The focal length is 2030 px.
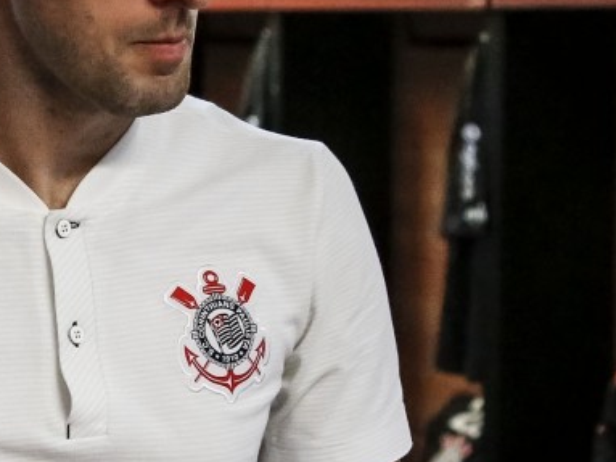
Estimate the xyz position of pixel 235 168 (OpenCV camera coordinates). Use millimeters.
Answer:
(-45, -39, 1258)

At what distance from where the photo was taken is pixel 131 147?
4.03 ft

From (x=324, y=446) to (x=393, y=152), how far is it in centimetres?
491

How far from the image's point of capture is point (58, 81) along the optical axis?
117cm

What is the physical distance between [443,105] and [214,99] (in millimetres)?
1014

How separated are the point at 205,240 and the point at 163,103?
118 mm

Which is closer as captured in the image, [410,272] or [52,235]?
[52,235]

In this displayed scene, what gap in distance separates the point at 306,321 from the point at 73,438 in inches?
7.3

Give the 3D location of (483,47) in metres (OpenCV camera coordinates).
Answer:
(0.45, -0.47, 5.16)

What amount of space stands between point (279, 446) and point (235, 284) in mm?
120

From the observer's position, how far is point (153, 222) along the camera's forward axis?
3.97ft

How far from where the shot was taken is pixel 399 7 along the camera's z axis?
531 cm

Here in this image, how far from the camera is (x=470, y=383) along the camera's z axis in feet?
18.6

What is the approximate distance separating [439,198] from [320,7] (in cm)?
82

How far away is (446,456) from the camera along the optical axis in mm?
5374

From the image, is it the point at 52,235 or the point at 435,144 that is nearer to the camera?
the point at 52,235

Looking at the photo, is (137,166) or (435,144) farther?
(435,144)

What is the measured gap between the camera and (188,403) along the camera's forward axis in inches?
46.3

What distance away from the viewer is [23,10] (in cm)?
115

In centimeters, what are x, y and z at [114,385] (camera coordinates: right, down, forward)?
(-11, 9, 116)

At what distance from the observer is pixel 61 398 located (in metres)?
1.15
